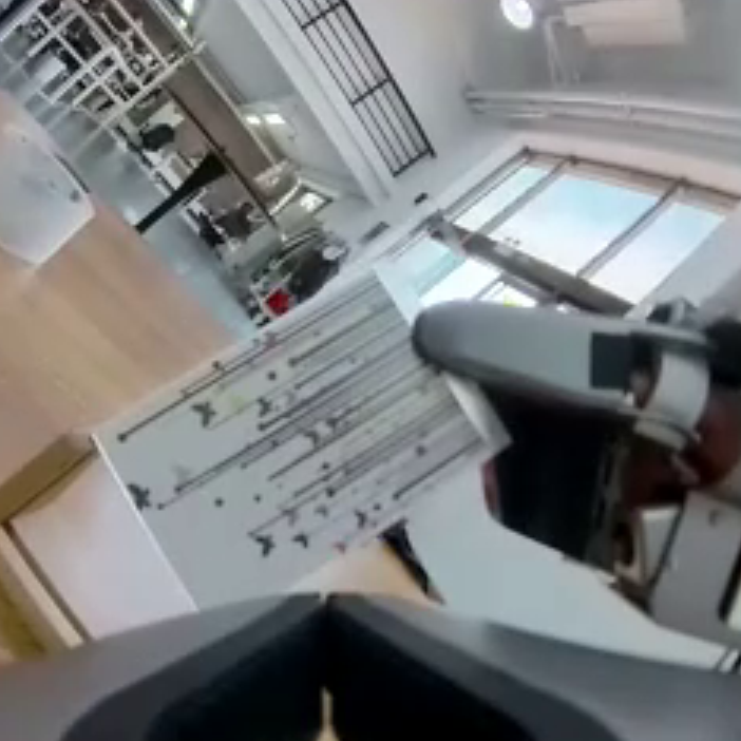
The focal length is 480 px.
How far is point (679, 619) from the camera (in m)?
0.137
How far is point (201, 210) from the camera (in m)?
5.443
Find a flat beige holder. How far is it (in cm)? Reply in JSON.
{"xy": [58, 552], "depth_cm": 16.0}
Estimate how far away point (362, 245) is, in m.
5.602
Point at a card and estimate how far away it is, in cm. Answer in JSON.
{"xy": [302, 419], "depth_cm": 17.8}
